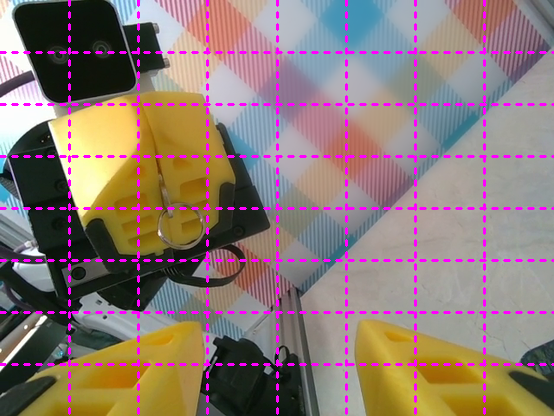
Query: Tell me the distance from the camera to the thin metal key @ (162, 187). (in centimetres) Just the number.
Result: 10.3
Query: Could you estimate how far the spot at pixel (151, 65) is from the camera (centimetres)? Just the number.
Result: 17.3
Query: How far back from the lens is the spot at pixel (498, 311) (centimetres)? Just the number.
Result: 34.3
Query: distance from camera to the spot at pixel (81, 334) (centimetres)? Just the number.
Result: 58.7
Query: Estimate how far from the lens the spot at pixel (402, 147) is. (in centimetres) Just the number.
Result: 70.2
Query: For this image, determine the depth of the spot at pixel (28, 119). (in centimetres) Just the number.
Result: 65.4
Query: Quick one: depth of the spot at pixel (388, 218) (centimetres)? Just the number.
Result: 64.4
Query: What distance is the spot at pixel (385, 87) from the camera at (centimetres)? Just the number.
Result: 66.8
